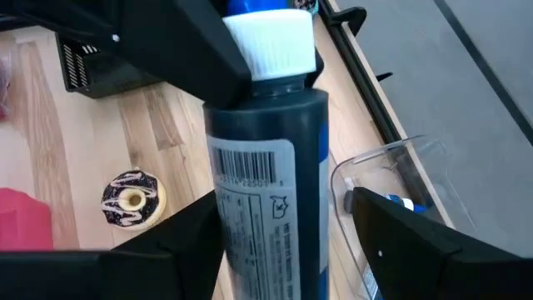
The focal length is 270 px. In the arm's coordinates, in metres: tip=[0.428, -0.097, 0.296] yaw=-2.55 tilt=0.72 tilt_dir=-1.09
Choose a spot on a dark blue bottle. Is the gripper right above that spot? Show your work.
Dark blue bottle: pixel (266, 191)
Going straight down, the gripper lands at: (293, 197)
Offset right in the picture ≈ -0.014 m
Offset up in the picture ≈ -0.006 m (as if seen from straight overhead; perspective puts the point's pixel above the landing spot)
Picture right, in the arm's axes = (cos(yaw), sin(yaw)) = (cos(-2.55), sin(-2.55)) = (-0.830, -0.558)
Picture up, in the arm's axes = (-sin(yaw), cos(yaw)) = (0.558, -0.830)
Move = offset right × picture right + offset up × picture up = -0.014 × (-0.830, -0.558) + (-0.006) × (0.558, -0.830) = (0.008, 0.013) m
Goal = tip + move = (0.428, -0.097) + (0.008, 0.013) = (0.436, -0.084) m
Distance to move = √(0.008² + 0.013²) = 0.015 m
Lined up (within 0.02 m)? 0.015 < 0.02, so yes
